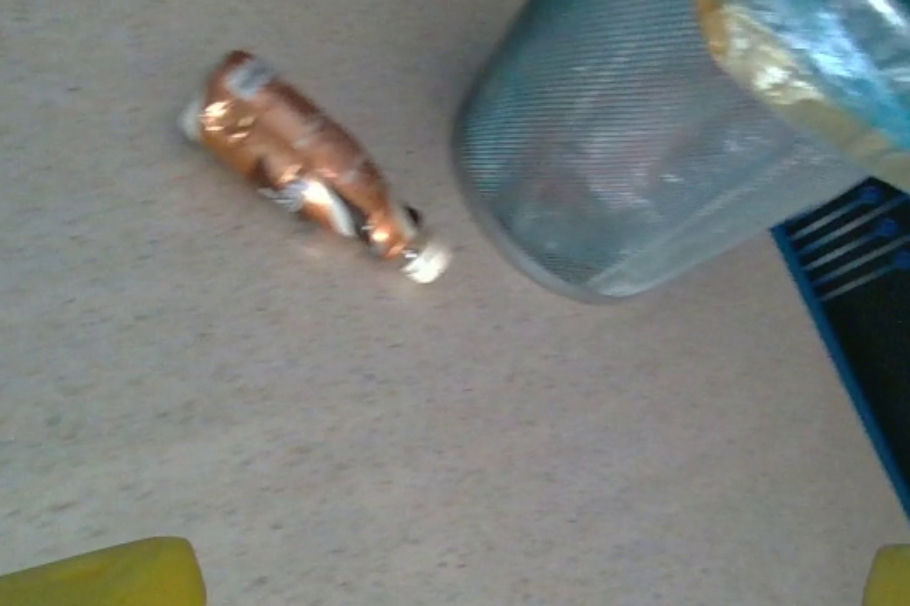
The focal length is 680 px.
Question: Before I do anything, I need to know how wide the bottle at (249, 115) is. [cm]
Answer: Somewhere near 5 cm.

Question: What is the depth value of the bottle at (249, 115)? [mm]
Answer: The depth is 353 mm.

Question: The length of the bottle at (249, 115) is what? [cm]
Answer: Somewhere around 16 cm.

